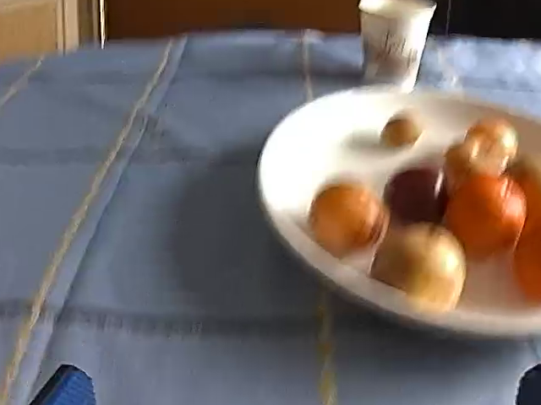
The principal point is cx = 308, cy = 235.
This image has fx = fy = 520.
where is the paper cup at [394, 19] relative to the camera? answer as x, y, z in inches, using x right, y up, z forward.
(3.3, 7.5, 17.6)
